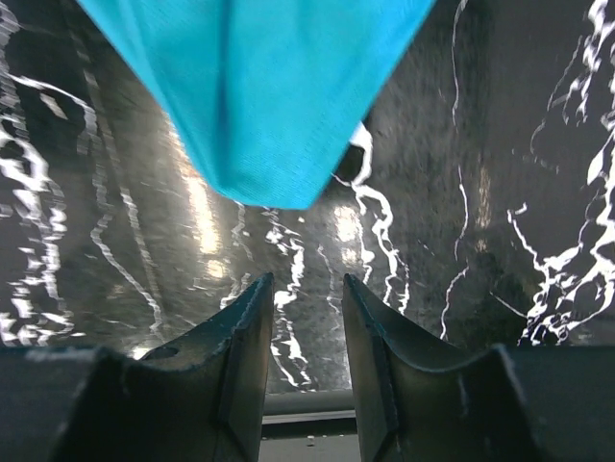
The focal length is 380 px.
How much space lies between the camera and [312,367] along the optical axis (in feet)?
0.81

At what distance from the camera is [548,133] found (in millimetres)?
184

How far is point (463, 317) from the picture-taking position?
0.758 ft

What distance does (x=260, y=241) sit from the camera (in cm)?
21.0

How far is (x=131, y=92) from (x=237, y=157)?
0.06 metres

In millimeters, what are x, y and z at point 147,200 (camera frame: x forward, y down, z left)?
(201, -18, 88)

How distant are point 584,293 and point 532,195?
3.02 inches

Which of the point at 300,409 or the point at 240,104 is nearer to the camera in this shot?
the point at 240,104

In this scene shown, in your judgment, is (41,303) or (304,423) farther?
(304,423)

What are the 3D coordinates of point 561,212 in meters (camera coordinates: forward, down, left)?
(0.202, -0.012, -0.136)

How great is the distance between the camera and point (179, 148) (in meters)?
0.19

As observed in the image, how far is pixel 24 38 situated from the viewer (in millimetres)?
169

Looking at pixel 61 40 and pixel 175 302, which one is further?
pixel 175 302

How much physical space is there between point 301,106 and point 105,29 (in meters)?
0.09

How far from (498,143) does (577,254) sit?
3.35 inches

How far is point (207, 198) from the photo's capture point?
200 mm

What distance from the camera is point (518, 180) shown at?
0.639ft

